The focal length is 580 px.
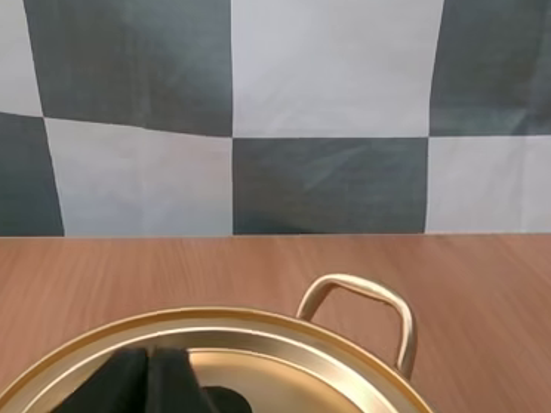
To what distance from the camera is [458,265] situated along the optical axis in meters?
0.444

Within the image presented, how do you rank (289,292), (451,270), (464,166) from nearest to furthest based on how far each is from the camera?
(289,292)
(451,270)
(464,166)

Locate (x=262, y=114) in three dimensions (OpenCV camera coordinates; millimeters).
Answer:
(-11, -70, 447)

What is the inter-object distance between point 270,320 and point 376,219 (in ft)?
0.784

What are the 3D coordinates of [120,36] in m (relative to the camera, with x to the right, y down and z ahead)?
(-0.116, -0.128, 0.425)

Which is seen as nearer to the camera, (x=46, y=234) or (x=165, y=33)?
(x=165, y=33)

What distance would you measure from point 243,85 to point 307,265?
0.474 feet

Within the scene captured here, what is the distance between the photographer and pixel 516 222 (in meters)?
0.491

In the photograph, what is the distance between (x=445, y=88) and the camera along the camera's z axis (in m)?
0.459

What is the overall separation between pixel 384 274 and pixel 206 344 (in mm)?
209

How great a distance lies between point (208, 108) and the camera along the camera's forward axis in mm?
443

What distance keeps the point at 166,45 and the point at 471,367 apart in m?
0.302

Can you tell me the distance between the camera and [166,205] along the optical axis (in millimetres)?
472

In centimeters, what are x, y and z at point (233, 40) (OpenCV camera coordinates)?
(-3.2, -12.3, 43.0)

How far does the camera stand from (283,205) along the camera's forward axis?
46.8cm

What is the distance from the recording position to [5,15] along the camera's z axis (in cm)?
42.0

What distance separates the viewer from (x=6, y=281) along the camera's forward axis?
0.397 metres

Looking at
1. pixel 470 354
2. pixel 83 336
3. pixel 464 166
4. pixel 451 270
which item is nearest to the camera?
pixel 83 336

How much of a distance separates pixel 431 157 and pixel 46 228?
0.333 metres

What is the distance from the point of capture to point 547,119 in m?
0.473

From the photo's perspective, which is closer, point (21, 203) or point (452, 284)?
point (452, 284)

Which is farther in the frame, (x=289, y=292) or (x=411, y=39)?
(x=411, y=39)

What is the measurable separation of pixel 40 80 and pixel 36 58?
17mm
